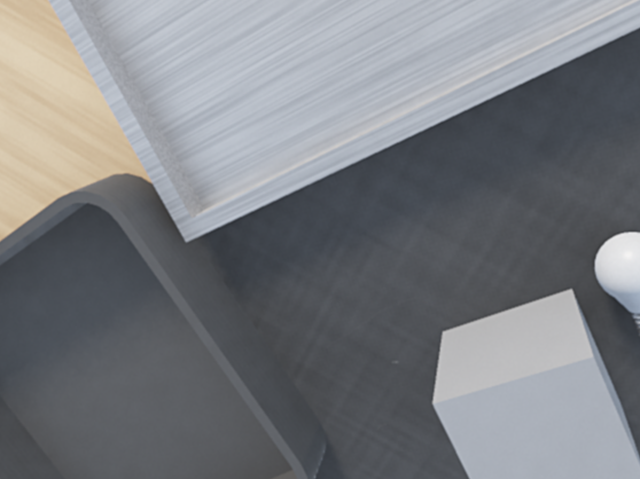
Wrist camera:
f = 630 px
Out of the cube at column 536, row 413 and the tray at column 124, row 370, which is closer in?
Going with the cube.
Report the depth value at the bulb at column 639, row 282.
About 19.1 cm from the camera.
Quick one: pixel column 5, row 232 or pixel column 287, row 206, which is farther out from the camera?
Pixel column 5, row 232, I'd say.
